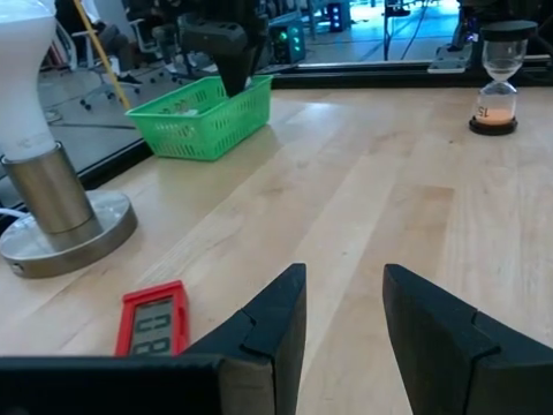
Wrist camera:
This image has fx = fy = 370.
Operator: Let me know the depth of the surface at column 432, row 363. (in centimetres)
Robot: 7.0cm
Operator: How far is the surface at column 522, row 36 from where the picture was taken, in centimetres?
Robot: 30.6cm
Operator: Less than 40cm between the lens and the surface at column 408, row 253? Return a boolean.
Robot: true
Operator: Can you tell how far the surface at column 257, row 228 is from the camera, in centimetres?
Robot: 29.1cm
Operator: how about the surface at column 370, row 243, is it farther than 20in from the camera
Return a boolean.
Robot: false
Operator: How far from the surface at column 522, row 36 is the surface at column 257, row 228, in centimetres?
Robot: 28.2cm
